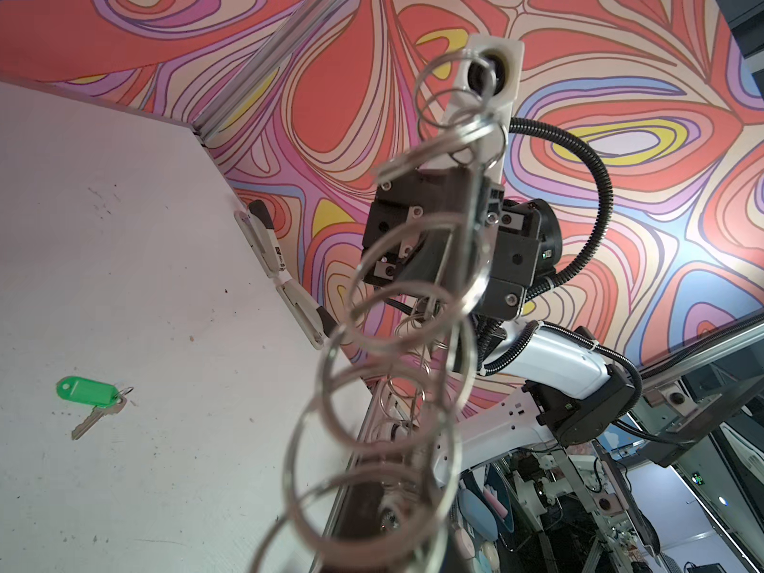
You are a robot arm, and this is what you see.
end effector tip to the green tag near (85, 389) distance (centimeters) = 37.8
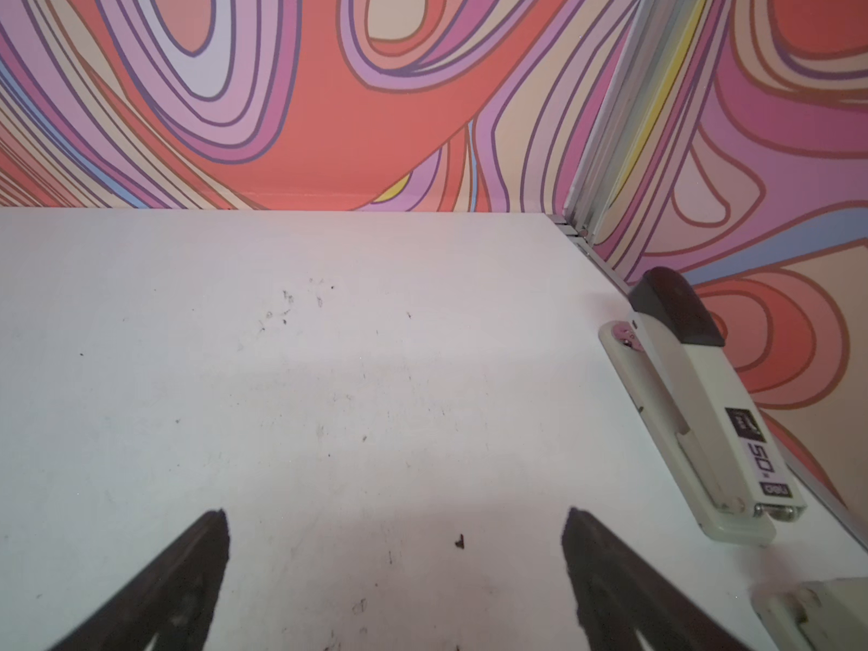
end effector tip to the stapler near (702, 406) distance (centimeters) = 19.4
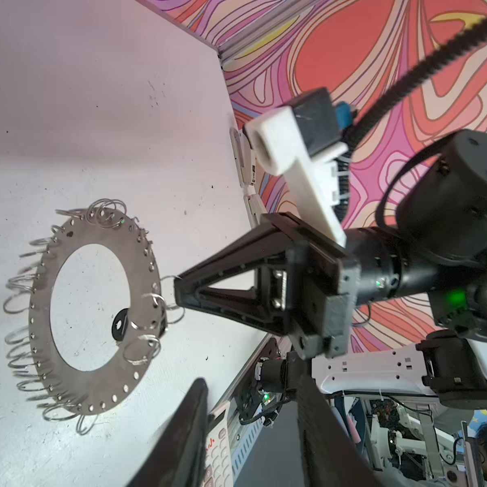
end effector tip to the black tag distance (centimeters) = 32.6
